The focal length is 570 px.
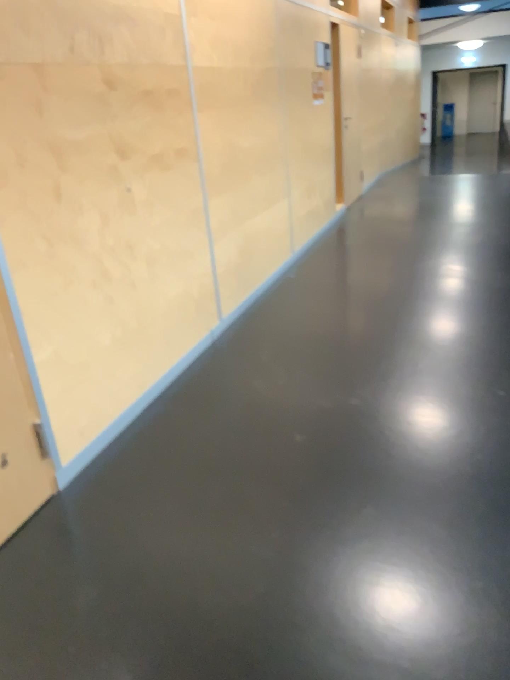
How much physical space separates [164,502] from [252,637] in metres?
0.71

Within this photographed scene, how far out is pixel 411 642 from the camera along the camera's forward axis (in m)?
1.51

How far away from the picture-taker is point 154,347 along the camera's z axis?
9.48 ft

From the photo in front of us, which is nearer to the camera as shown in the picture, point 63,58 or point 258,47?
point 63,58

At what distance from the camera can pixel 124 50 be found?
8.20 feet

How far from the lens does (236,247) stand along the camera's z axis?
12.5ft

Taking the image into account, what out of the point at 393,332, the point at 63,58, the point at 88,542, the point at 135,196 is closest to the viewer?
the point at 88,542

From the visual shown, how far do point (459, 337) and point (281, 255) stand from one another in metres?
1.82

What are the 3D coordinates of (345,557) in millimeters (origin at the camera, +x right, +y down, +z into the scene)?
(291, 716, 1815)

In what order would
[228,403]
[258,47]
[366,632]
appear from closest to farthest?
[366,632]
[228,403]
[258,47]

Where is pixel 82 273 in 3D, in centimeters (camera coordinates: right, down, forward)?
(-70, -24, 232)

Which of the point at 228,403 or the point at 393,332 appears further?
the point at 393,332

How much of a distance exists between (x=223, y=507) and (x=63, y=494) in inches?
25.7

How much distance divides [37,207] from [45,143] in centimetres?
24

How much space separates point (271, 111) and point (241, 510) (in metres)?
3.13

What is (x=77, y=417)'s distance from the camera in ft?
7.71

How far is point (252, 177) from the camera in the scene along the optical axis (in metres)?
3.96

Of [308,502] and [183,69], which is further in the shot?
[183,69]

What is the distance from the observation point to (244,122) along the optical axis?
12.4 feet

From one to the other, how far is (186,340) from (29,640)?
179cm

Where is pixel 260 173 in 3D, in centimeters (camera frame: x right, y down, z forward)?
(5, -115, 409)

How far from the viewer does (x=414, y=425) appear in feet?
8.18

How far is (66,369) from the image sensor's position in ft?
7.42
